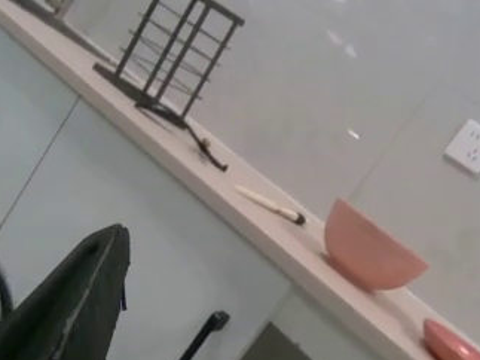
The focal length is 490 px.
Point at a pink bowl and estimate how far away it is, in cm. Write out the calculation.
Pixel: (372, 249)
Endpoints: (325, 224), (406, 284)
Size in pixels = √((406 - 325)² + (284 - 224)²) = 101 px
Real size ≈ 12.3 cm
Distance from the camera = focal length × real size / size in pixels = 490 × 12.3 / 101 = 59.7 cm
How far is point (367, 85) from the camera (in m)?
1.078
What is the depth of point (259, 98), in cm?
118.2
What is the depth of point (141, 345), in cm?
55.6
